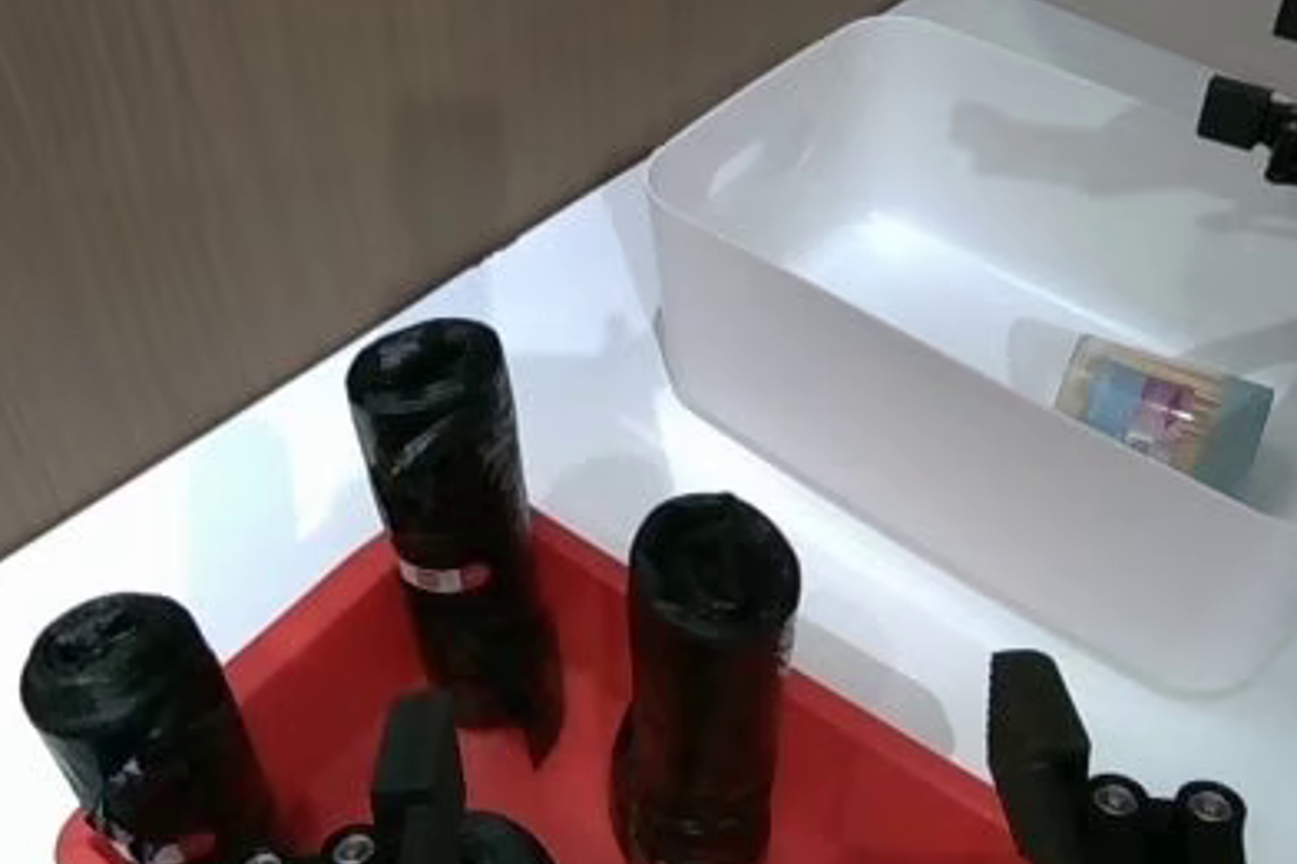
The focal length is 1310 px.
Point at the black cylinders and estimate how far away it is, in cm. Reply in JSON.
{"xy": [706, 683], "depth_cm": 32.4}
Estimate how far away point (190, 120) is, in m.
0.49
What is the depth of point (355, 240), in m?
0.59
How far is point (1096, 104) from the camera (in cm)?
58.7
